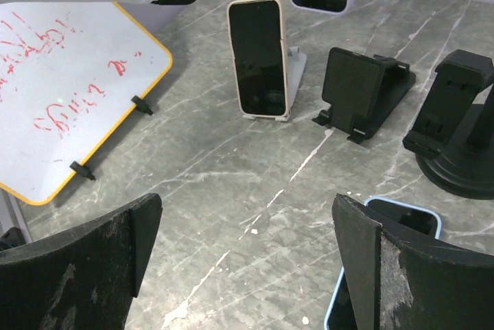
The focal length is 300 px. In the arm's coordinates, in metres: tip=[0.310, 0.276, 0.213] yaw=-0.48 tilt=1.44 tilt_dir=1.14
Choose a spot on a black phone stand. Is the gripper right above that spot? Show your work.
Black phone stand: pixel (368, 82)
Going straight down, the gripper lands at: (314, 279)
Gap right in the image ≈ 0.089 m
Gap up in the image ≈ 0.183 m
Image right, in the arm's axes = (cos(yaw), sin(yaw)) = (cos(-0.48), sin(-0.48)) = (0.887, -0.462)
Image up, in the arm's axes = (-sin(yaw), cos(yaw)) = (0.462, 0.887)
Move = gap right × image right + gap up × image up = 0.089 × (0.887, -0.462) + 0.183 × (0.462, 0.887) = (0.163, 0.121) m
Target = tip + move = (0.310, 0.276) + (0.163, 0.121) = (0.473, 0.397) m
Distance to move = √(0.163² + 0.121²) = 0.203 m
Lined up (within 0.02 m)? 0.203 ≥ 0.02, so no
